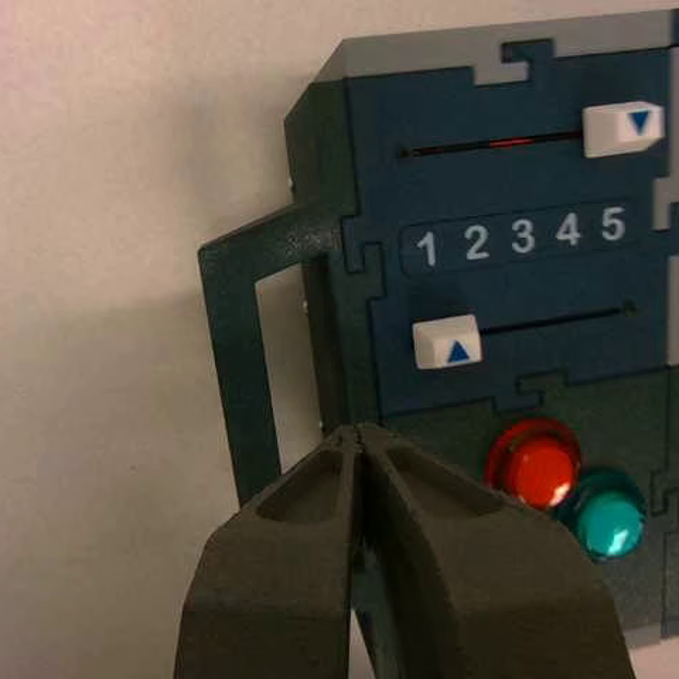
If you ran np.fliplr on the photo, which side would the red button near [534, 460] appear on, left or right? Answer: left
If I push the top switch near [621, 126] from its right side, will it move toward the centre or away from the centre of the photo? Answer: toward the centre
